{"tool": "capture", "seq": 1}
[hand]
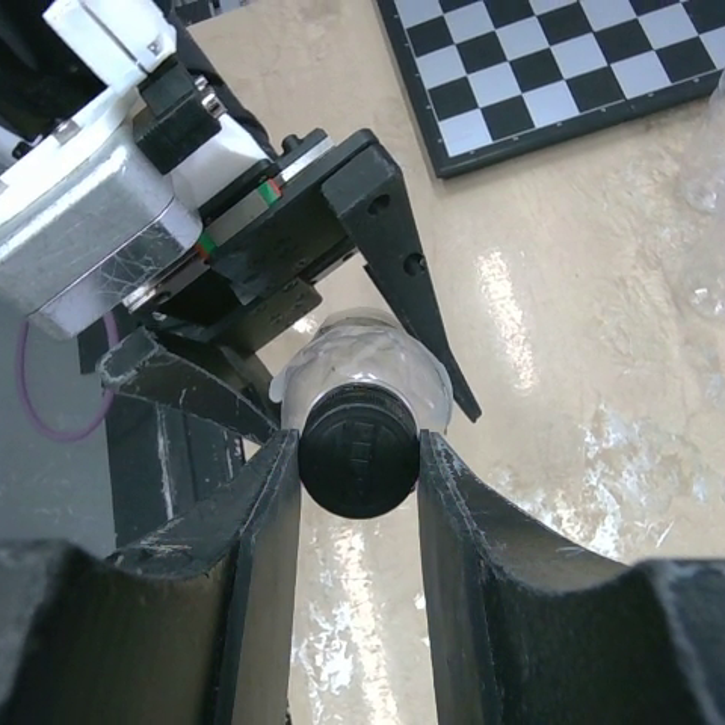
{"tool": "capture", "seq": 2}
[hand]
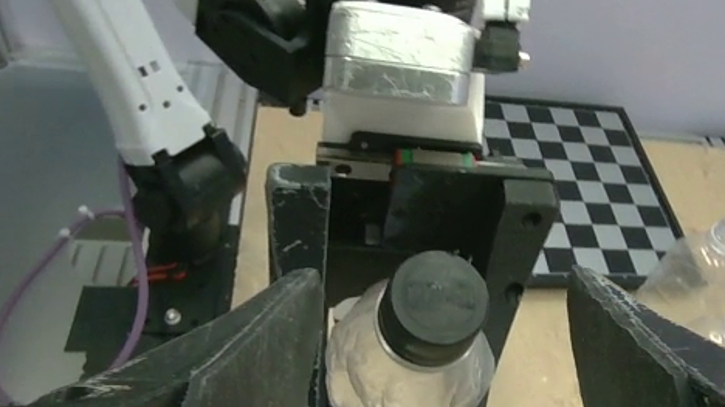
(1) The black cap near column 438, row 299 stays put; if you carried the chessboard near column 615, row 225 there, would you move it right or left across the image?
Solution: Left
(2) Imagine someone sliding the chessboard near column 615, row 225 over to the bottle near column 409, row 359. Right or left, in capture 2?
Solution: Left
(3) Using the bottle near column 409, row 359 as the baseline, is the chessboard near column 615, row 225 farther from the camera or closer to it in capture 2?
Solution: Farther
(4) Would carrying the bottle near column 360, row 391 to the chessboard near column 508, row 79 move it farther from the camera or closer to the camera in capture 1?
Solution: Farther
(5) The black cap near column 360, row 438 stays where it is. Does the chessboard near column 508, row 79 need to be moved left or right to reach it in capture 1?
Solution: Left
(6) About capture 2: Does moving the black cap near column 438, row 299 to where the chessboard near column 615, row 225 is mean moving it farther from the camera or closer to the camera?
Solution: Farther
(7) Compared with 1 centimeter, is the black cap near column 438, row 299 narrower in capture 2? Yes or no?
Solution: No
